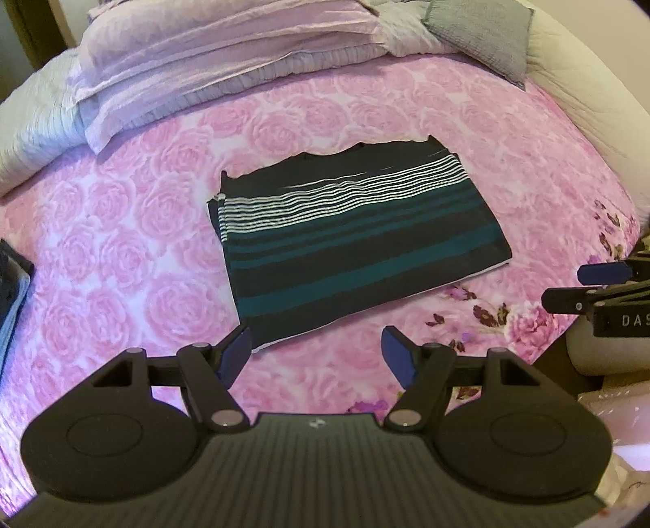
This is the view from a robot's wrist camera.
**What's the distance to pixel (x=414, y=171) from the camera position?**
It's about 21.2 inches away.

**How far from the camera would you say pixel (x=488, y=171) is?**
22.7 inches, roughly.

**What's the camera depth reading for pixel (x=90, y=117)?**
19.2 inches from the camera.

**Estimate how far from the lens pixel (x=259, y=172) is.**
Pixel (x=259, y=172) sits about 20.6 inches away.

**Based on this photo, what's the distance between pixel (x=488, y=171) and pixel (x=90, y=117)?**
~35.4 inches

